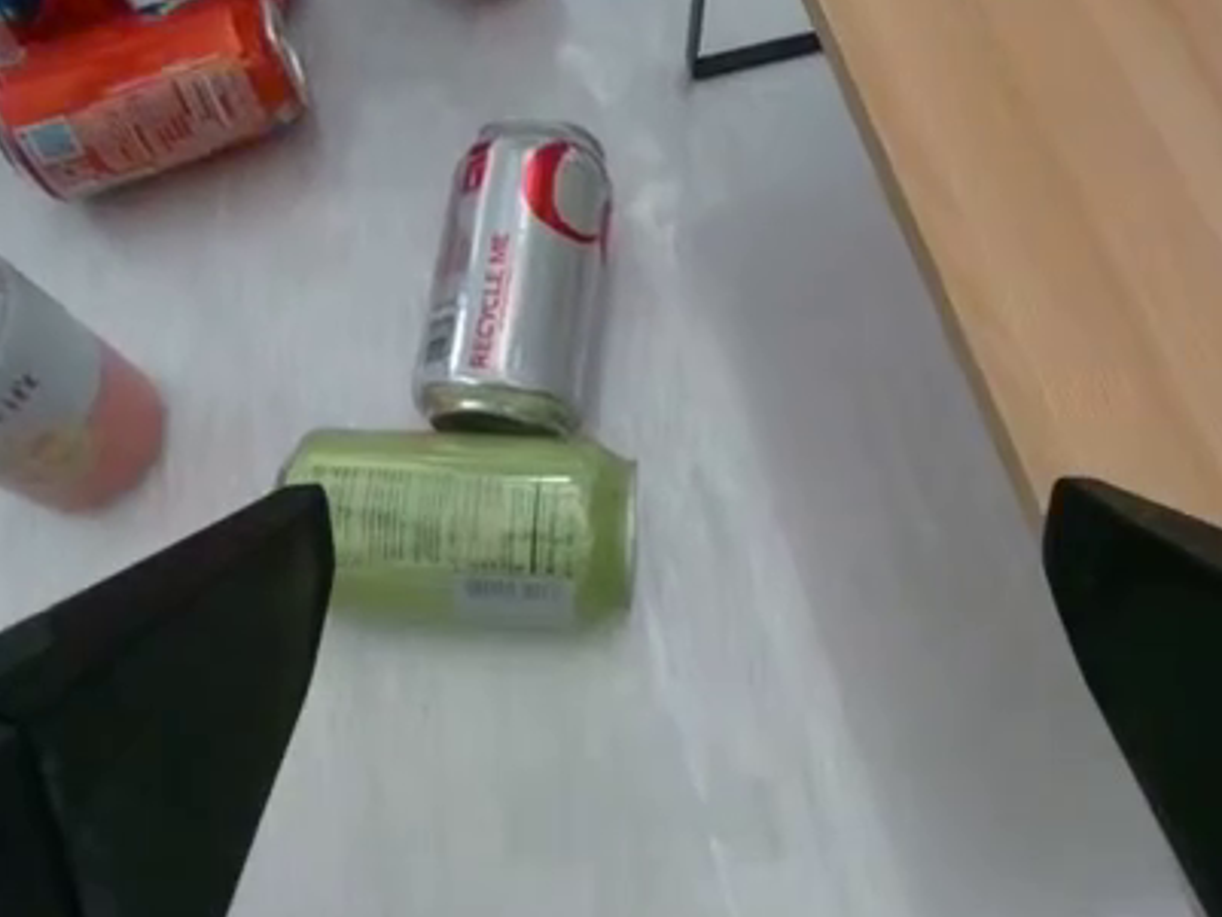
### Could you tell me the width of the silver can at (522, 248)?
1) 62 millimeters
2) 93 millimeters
1

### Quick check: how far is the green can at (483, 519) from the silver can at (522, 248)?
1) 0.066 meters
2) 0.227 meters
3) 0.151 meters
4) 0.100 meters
4

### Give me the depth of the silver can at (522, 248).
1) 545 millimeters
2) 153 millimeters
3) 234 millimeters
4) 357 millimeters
4

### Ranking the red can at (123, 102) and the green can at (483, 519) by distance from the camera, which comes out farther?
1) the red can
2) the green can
1

